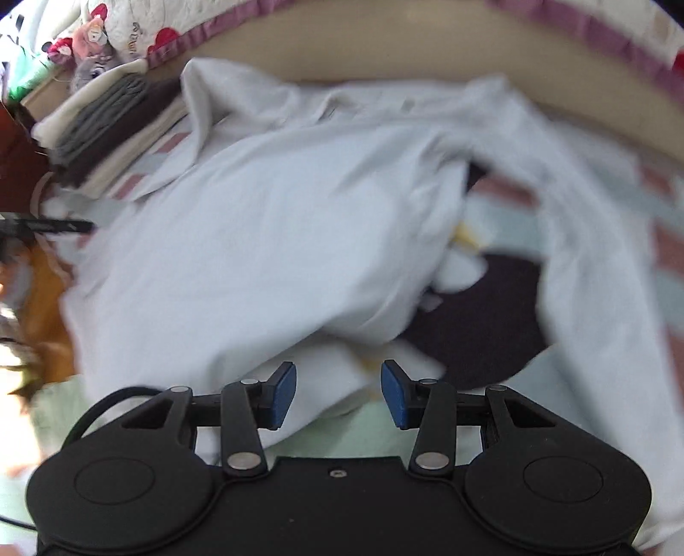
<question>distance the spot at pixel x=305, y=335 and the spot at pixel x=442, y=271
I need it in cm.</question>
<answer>approximately 11.7 cm</answer>
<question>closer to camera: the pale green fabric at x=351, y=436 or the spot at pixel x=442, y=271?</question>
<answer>the pale green fabric at x=351, y=436</answer>
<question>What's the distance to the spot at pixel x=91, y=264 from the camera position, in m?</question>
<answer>approximately 0.397 m</answer>
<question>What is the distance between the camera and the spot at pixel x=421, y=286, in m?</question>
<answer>approximately 0.238 m</answer>
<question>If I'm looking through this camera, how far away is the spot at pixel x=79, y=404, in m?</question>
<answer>approximately 0.253 m</answer>
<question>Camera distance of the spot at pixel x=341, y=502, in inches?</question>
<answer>approximately 1.9 in</answer>
